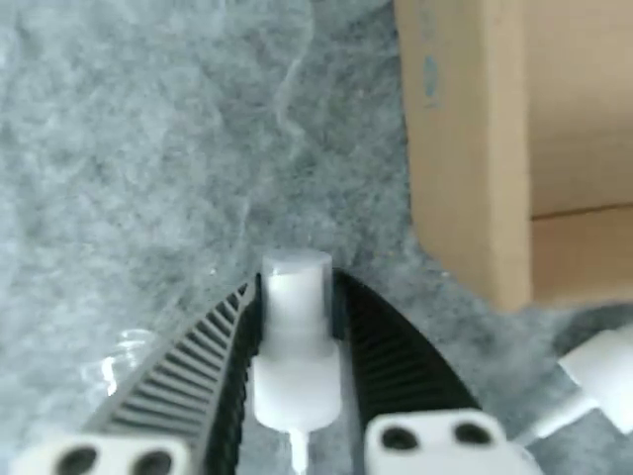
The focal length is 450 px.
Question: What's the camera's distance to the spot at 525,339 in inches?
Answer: ~4.9 inches

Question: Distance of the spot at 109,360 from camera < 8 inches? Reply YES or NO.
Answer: YES

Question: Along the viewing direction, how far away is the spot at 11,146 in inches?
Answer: ~4.5 inches

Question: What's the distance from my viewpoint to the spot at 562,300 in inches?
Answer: ~3.0 inches

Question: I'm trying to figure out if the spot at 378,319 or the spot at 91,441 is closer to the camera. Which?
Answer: the spot at 91,441

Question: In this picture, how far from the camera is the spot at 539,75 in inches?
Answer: ~4.5 inches

